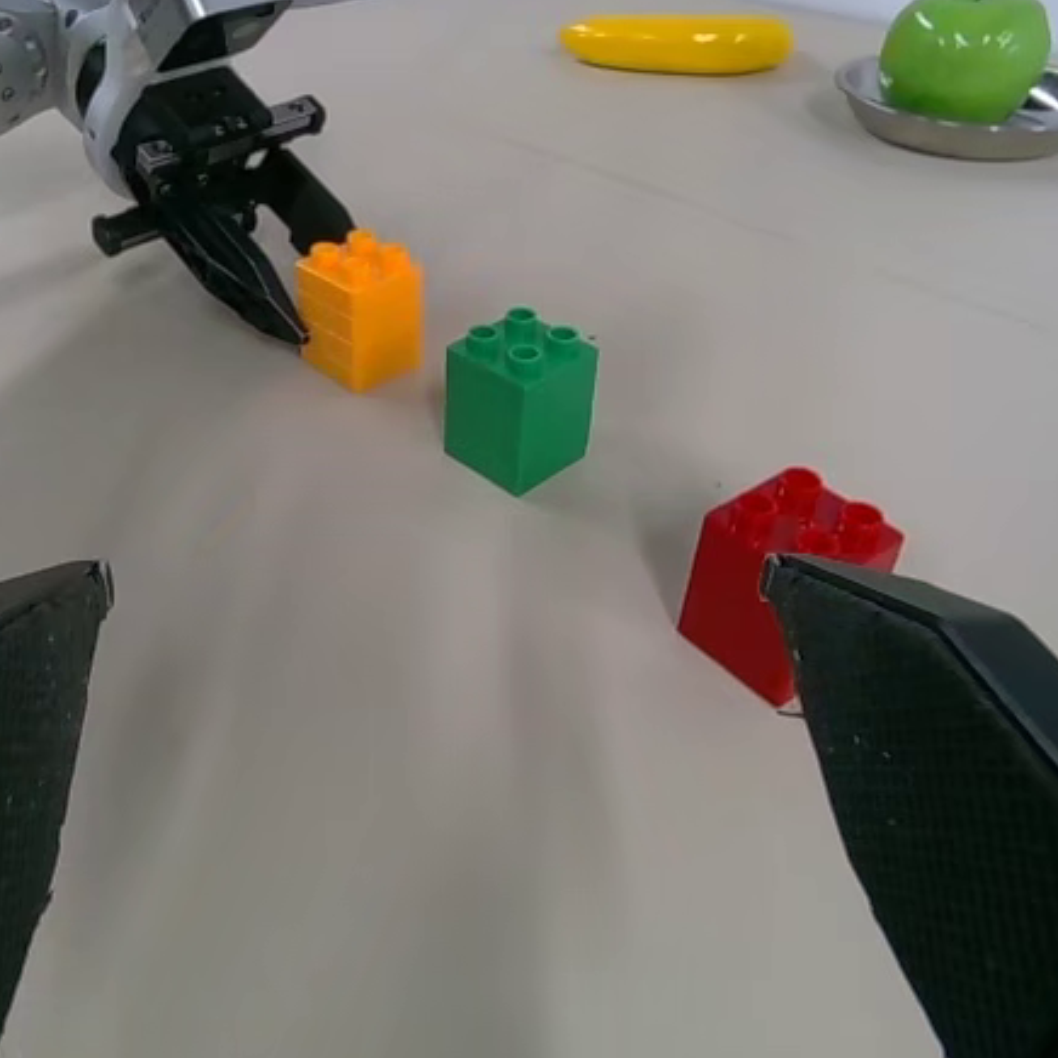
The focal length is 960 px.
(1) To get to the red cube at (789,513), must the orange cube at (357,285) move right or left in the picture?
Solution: right
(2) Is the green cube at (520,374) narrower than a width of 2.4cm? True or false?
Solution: false
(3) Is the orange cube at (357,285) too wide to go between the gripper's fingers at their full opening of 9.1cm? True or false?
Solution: false
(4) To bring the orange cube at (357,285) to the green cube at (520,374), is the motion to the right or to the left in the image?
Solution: right
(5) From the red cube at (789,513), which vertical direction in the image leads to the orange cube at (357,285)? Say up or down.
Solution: up
